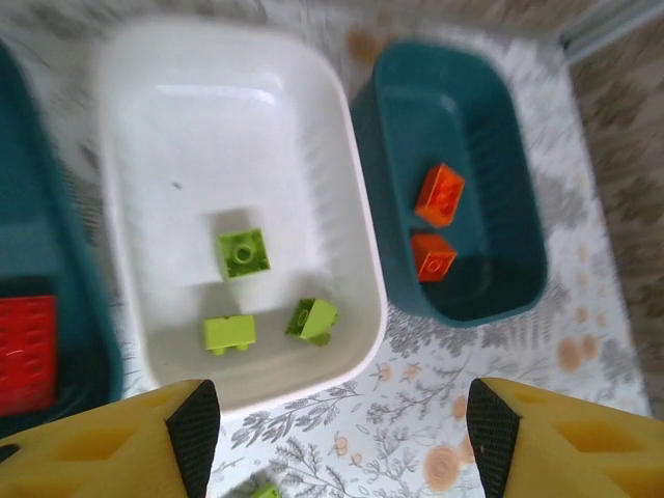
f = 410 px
- the orange lego at [439, 197] grasp width: 38 millimetres.
- physical length of the orange lego at [439, 197]: 58 millimetres.
- camera proximity the red lego at [26, 316] vs the orange lego at [439, 197]: The red lego.
